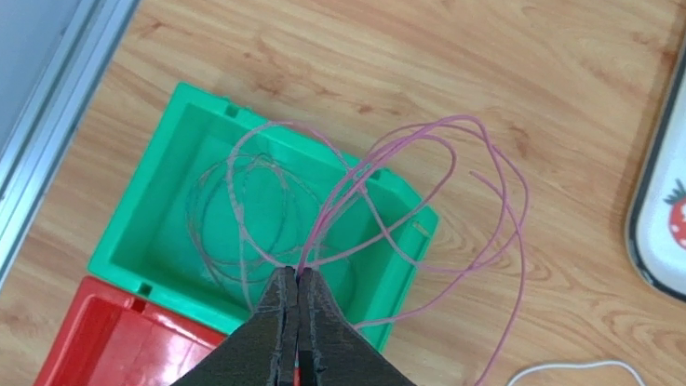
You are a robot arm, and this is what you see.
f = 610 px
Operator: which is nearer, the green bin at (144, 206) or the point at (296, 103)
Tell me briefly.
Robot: That would be the green bin at (144, 206).
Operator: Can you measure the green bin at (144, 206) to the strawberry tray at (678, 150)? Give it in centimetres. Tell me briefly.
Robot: They're about 37.4 cm apart.
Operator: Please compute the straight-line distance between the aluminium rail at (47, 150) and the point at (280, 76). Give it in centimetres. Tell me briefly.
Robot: I get 17.8 cm.
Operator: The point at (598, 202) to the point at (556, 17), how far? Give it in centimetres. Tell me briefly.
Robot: Roughly 13.9 cm.
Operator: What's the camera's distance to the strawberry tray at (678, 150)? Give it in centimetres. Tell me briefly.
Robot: Its depth is about 45.2 cm.
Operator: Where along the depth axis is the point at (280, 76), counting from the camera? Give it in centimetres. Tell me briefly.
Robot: About 43.0 cm.
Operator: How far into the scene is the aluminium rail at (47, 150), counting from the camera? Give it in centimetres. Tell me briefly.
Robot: 42.7 cm.
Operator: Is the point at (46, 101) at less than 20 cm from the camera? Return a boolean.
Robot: False
